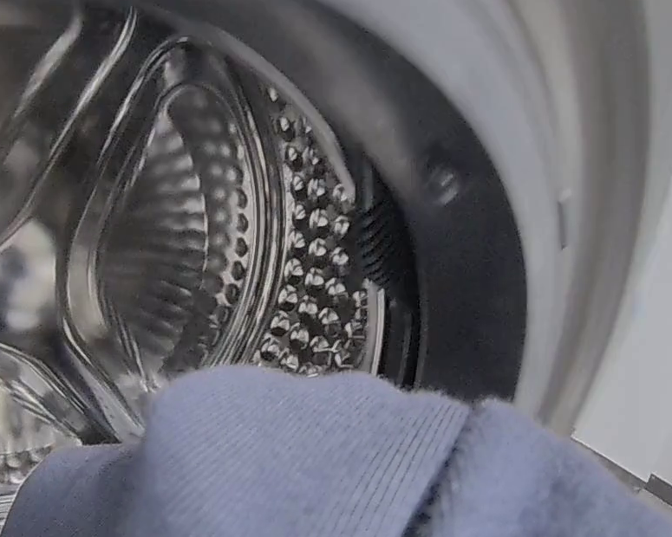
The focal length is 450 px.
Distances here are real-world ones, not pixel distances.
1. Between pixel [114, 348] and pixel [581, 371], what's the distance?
35.5cm
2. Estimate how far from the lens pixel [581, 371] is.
24.5cm
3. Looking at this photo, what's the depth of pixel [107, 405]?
36.9cm
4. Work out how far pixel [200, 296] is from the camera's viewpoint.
42.3cm
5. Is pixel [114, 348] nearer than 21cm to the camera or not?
No
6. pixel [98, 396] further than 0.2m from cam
Yes
